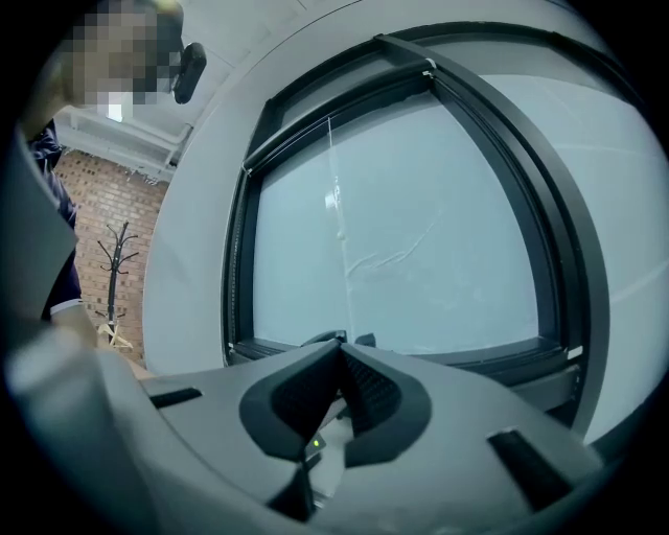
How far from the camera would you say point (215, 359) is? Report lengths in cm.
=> 42.3 cm
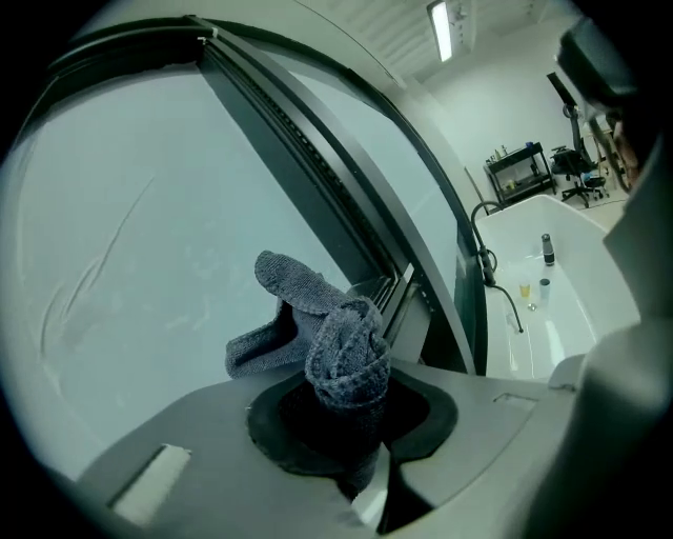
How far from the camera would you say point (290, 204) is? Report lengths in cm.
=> 20.4 cm
